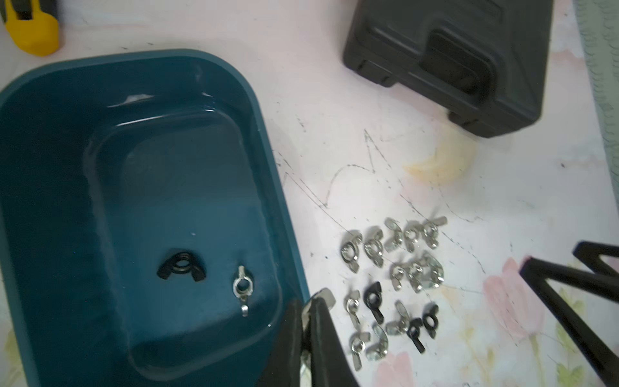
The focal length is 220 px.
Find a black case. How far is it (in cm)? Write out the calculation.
Pixel: (465, 51)
Endpoints: (350, 68), (545, 68)
Size in the image = 545 − 350 = 195 px
Actual size ≈ 22.6 cm
Depth = focal length × actual size / size in the image = 220 × 22.6 / 195 = 25.5 cm
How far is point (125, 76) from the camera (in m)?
0.160
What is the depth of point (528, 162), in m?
0.321
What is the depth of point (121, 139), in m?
0.199
